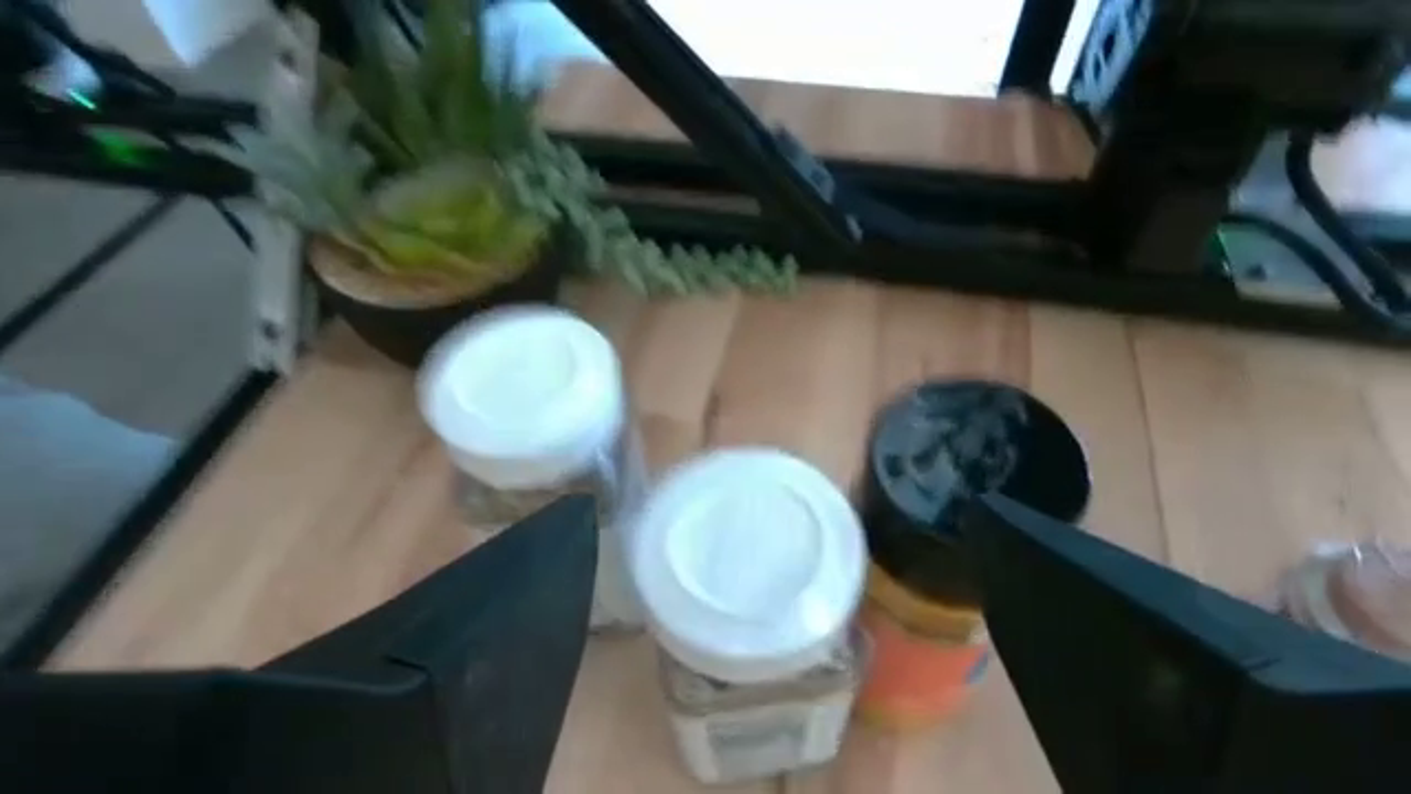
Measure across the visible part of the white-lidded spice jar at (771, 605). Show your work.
Actual span ≈ 4.2 cm
Edges: (654, 635), (862, 583)
Span in pixels = √((862 − 654)² + (635 − 583)²) = 214 px
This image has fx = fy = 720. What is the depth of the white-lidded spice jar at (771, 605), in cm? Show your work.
Depth = focal length × actual span ÷ span in pixels = 720 × 4.2 ÷ 214 = 14.1 cm
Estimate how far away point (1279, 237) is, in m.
0.300
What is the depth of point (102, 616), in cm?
24.5
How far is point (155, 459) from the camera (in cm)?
30.6
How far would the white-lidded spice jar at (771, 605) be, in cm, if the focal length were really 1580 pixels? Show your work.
Depth = focal length × actual span ÷ span in pixels = 1580 × 4.2 ÷ 214 = 31.0 cm
